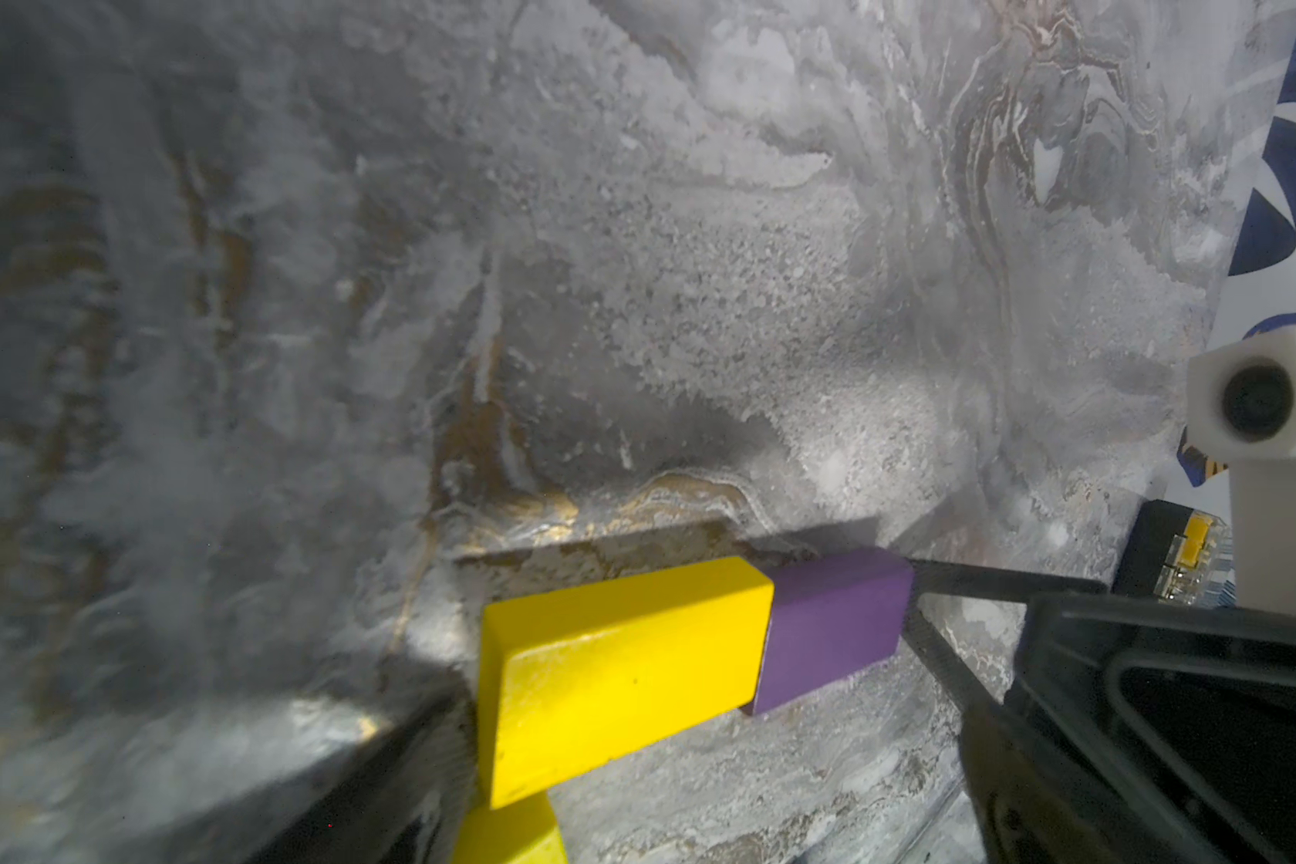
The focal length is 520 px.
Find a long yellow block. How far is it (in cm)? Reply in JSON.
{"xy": [611, 662], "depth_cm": 9.6}
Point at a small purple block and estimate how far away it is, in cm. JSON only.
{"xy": [842, 598], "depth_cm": 13.7}
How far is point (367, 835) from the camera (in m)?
0.07
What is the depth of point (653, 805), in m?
0.13
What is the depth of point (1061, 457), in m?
0.25
